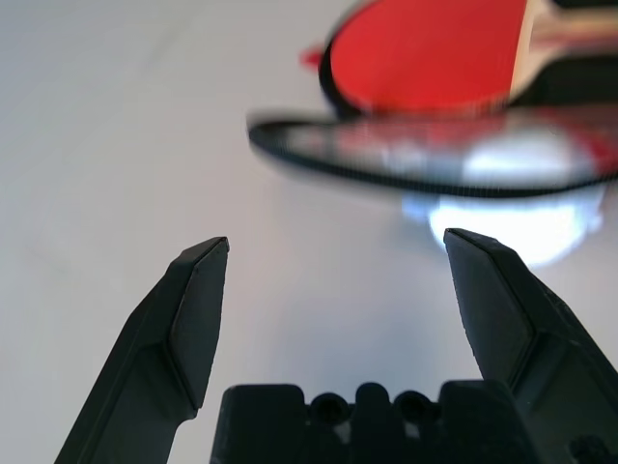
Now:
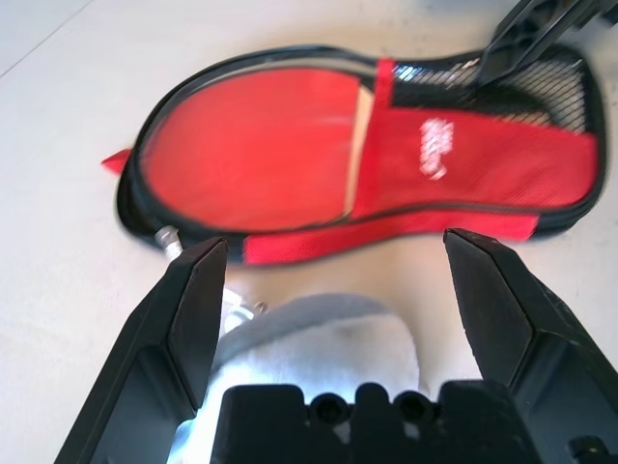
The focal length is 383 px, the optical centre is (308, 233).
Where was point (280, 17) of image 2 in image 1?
out of view
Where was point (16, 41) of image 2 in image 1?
out of view
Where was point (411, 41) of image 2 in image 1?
out of view
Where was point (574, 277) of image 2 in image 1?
out of view
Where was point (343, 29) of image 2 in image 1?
out of view
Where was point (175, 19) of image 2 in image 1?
out of view
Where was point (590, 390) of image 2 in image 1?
on the gripper
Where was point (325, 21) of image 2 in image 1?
out of view
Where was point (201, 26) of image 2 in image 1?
out of view
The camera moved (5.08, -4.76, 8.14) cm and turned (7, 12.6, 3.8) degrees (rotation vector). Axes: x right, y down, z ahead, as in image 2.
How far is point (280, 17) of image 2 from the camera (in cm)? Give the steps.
Match in image 1: out of view, so can't triangulate
Depth by eye ~ 34.8 cm
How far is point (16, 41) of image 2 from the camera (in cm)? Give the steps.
Match in image 1: out of view, so can't triangulate
Depth by eye ~ 38.1 cm
